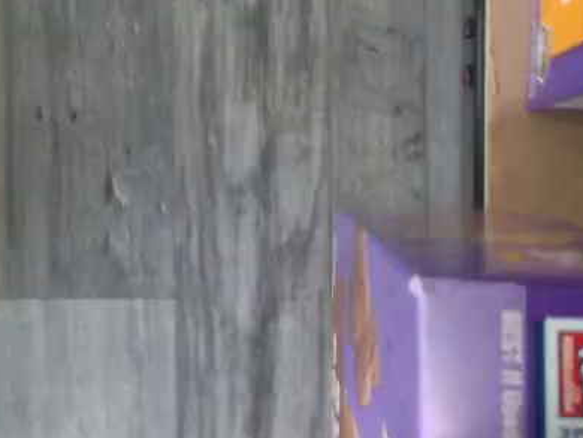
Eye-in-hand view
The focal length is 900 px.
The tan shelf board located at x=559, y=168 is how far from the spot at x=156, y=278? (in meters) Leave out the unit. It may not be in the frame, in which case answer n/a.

0.196

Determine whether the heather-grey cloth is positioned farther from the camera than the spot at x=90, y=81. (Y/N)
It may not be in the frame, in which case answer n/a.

n/a

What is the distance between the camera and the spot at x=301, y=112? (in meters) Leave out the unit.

0.436

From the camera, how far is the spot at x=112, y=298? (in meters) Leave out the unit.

0.441

